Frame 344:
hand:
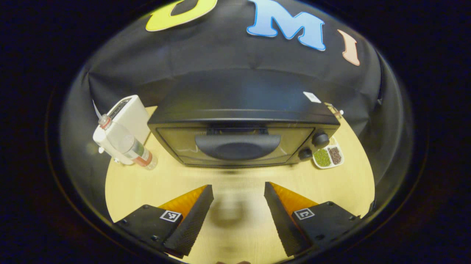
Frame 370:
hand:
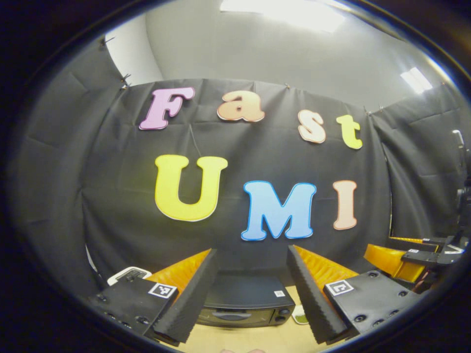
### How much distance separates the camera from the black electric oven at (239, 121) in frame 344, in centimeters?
13.3 centimetres.

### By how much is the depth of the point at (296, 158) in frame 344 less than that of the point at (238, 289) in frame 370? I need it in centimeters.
15.9 centimetres.

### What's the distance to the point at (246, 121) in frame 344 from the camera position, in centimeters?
13.4 centimetres.

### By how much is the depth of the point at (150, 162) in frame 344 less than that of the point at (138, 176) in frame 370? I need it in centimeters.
44.7 centimetres.

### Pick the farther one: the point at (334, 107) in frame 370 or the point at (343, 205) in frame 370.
The point at (334, 107) in frame 370.

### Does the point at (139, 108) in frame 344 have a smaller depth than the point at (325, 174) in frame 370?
Yes.

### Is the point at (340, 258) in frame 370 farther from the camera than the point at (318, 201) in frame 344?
Yes.

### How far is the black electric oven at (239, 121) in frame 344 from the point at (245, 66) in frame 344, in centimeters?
40.2 centimetres.

